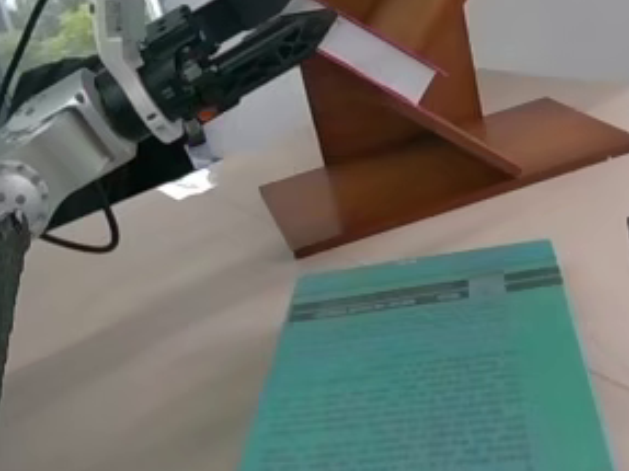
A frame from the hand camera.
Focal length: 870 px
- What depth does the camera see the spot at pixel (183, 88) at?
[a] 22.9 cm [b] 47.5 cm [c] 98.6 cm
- [b] 47.5 cm
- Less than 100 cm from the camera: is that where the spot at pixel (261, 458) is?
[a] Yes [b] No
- [a] Yes
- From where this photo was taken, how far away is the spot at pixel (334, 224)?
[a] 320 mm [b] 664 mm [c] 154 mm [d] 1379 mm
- [b] 664 mm
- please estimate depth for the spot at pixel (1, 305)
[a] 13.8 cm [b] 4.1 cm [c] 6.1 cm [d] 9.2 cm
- [d] 9.2 cm
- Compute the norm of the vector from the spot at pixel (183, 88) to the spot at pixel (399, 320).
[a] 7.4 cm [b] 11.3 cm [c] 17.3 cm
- [c] 17.3 cm
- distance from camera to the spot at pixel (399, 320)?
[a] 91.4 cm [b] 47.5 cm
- [b] 47.5 cm
